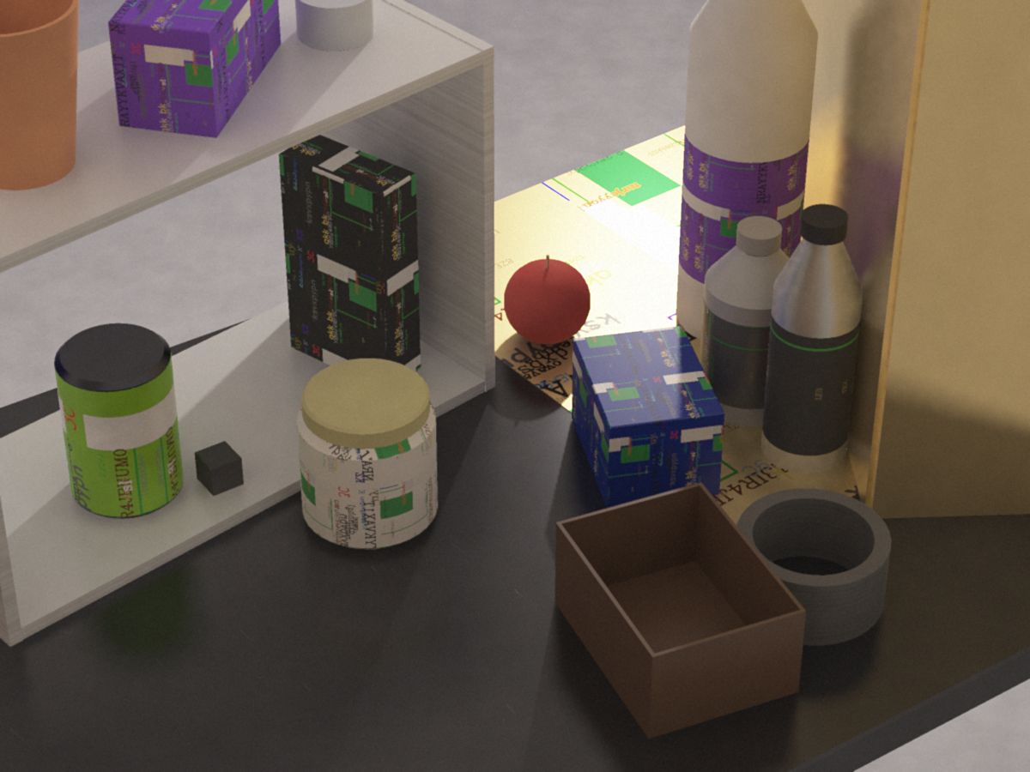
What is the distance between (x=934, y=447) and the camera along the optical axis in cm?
153.7

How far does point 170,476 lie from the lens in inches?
61.09

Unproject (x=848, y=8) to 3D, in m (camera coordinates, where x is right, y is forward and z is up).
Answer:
(0.222, 1.579, 0.251)

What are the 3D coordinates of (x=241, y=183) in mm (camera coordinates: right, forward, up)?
(-367, 3191, 273)

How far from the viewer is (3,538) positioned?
142.1 centimetres

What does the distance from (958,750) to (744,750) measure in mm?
981

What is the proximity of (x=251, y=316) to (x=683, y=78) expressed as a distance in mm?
839

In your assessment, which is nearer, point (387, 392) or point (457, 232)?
point (387, 392)

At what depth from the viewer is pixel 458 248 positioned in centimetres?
163.9

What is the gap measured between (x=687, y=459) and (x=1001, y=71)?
34.1cm

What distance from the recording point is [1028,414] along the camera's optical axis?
5.006 ft

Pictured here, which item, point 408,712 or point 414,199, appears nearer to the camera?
point 408,712

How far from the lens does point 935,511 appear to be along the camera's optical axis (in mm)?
1569

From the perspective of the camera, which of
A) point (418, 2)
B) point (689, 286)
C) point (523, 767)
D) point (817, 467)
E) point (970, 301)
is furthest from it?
point (418, 2)

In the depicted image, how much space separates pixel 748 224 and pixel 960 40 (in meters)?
0.270

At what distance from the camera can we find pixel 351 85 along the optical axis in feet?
4.892

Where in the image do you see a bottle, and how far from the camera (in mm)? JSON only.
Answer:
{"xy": [813, 348], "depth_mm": 1548}

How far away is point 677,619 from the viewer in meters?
1.483
